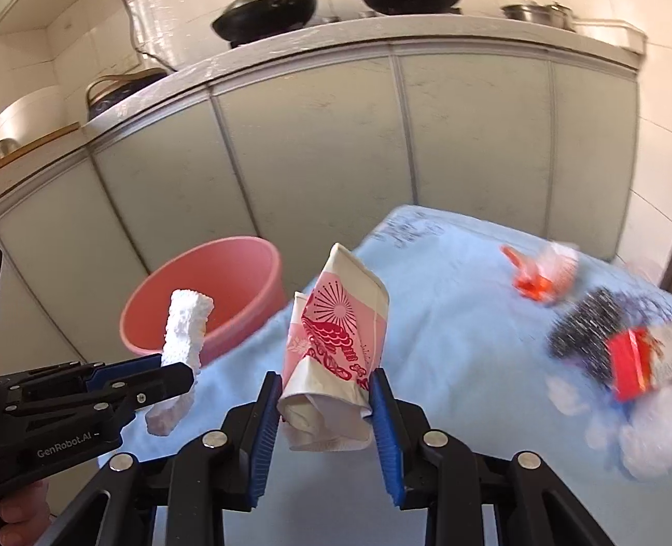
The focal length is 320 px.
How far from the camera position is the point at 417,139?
651mm

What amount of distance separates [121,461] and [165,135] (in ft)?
2.472

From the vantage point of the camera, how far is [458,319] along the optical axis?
253 millimetres

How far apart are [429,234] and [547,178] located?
0.609m

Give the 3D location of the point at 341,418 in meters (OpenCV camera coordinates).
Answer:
(0.003, 0.054, 0.110)

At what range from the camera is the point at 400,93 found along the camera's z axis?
0.591 meters

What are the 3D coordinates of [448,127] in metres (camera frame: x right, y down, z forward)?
(0.251, -0.327, 0.629)

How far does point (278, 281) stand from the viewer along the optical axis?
0.339 meters

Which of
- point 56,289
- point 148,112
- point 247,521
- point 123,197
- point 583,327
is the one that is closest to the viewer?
point 247,521

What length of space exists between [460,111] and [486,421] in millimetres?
651

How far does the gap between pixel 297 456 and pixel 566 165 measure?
89.8 cm

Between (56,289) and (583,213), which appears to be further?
(583,213)

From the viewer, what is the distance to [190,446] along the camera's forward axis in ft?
0.221

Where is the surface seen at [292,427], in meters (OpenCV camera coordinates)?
(-0.017, 0.059, 0.111)

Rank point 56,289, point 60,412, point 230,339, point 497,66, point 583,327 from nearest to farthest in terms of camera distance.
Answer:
point 60,412, point 583,327, point 230,339, point 56,289, point 497,66

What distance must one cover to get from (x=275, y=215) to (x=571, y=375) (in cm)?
69.3

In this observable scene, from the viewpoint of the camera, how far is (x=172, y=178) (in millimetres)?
682

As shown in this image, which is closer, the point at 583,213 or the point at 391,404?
the point at 391,404

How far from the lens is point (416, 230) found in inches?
13.82

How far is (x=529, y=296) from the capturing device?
248mm

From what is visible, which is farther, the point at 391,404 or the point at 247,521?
the point at 247,521

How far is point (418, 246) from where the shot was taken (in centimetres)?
33.5

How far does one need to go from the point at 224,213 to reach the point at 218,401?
0.606m
